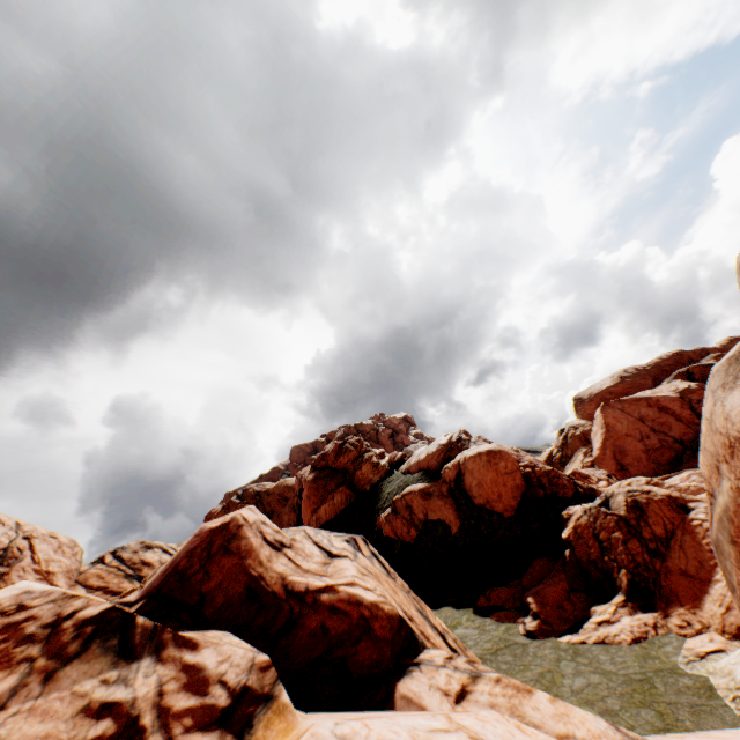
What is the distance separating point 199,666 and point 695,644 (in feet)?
57.7

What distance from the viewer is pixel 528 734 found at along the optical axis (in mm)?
5367

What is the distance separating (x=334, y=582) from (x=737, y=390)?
10313 millimetres

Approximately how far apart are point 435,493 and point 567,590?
13056 mm

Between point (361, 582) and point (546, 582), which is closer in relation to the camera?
point (361, 582)

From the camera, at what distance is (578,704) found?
12461 millimetres

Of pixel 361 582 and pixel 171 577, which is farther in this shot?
pixel 361 582

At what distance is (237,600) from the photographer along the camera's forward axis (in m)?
9.36

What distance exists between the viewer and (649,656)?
14156 mm

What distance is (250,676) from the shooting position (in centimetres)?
693

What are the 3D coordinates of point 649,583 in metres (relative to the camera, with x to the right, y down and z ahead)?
(13.17, 10.06, 17.45)

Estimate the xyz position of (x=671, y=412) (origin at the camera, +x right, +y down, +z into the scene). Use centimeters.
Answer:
(4129, 579, 5072)

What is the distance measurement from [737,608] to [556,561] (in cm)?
1859

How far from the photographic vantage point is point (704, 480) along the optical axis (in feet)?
23.0

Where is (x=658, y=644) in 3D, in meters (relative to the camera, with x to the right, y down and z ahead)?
(11.57, 11.02, 14.84)

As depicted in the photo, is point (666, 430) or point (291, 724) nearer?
point (291, 724)

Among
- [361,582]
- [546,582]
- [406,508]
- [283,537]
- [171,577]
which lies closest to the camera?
[171,577]

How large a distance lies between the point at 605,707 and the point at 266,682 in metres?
12.1

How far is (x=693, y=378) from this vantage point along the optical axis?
184 ft

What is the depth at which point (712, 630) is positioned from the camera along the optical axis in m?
14.4

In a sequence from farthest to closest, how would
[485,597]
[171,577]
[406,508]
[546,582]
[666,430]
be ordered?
1. [666,430]
2. [406,508]
3. [485,597]
4. [546,582]
5. [171,577]

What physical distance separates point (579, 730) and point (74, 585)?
85.0 meters

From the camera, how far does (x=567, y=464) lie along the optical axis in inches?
2506
